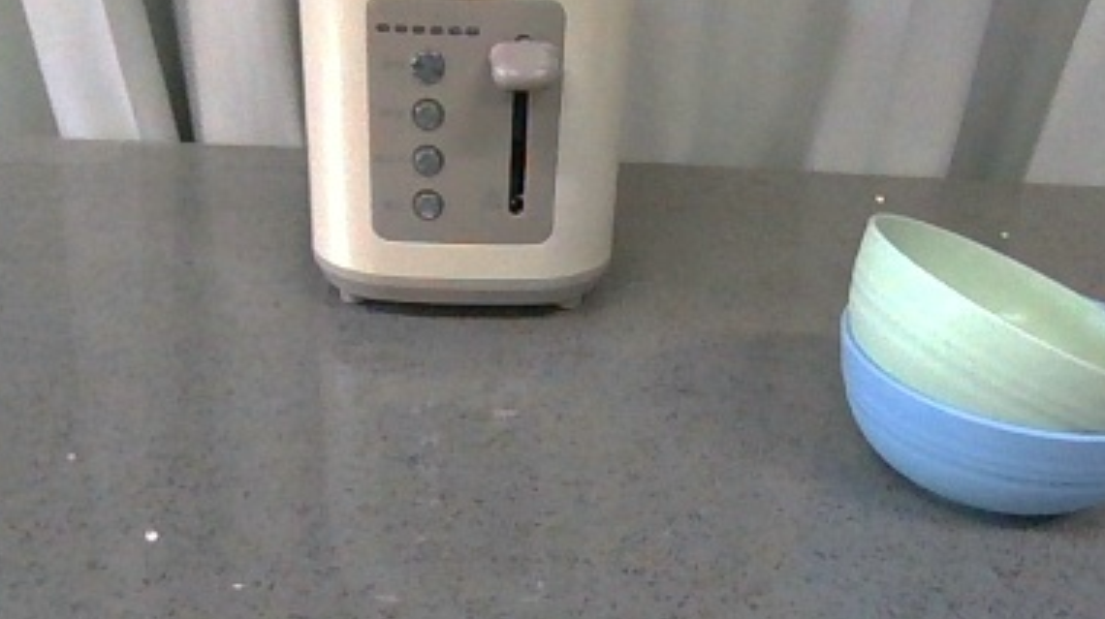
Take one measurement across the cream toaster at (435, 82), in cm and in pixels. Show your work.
Actual span ≈ 14.2 cm
Opposite edges: (306, 82), (623, 82)
Span in pixels = 623 − 306 = 317 px
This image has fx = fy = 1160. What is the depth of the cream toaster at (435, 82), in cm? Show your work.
Depth = focal length × actual span ÷ span in pixels = 1160 × 14.2 ÷ 317 = 52.0 cm
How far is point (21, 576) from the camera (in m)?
0.396
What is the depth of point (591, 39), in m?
0.501
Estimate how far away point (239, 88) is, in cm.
76.3
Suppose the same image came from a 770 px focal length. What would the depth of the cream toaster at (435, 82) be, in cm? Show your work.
Depth = focal length × actual span ÷ span in pixels = 770 × 14.2 ÷ 317 = 34.5 cm
